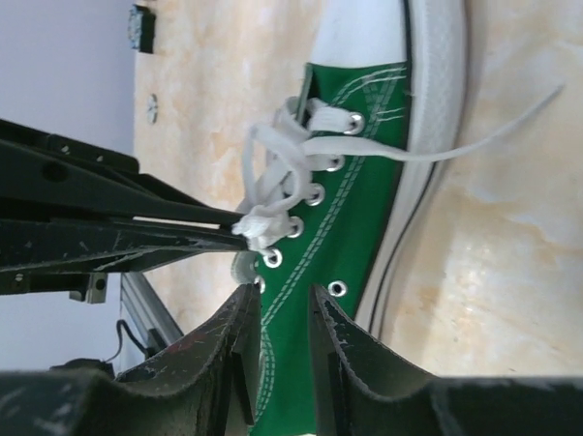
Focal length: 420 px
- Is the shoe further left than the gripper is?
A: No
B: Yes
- A: No
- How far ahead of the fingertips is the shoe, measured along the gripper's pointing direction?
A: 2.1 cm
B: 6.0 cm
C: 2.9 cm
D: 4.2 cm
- B: 6.0 cm
